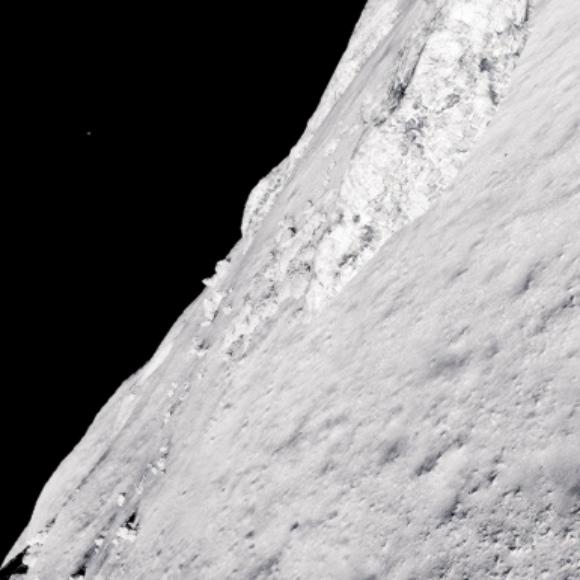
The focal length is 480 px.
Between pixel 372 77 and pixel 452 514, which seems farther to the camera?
pixel 372 77

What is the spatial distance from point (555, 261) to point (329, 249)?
8.15 m

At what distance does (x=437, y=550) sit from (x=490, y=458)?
1546 mm

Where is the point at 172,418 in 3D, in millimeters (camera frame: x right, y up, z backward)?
(-5681, -6453, -25189)

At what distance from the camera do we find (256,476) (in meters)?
13.4

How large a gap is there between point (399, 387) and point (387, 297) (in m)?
3.29

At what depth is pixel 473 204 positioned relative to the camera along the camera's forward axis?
38.1 feet

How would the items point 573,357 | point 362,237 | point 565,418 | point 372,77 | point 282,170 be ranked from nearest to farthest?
point 565,418 → point 573,357 → point 362,237 → point 372,77 → point 282,170

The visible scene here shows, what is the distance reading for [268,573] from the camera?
33.9 ft

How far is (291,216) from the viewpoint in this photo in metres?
23.4

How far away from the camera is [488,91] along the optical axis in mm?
12978

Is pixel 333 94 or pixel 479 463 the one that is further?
pixel 333 94

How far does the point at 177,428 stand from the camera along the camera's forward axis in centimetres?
2306

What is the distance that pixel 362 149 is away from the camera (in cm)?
1462

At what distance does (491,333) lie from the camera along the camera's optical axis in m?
8.47

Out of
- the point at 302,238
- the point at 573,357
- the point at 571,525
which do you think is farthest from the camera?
the point at 302,238

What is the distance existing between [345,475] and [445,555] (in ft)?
11.4

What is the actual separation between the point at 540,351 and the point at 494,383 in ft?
3.06

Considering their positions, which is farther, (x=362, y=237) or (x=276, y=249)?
(x=276, y=249)

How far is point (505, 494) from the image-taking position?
6.29 meters

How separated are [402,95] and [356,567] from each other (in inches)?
486

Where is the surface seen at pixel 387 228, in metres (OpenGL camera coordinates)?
(3.03, 1.86, -14.36)

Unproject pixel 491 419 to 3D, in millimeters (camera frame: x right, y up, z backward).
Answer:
(3251, -2086, -7296)
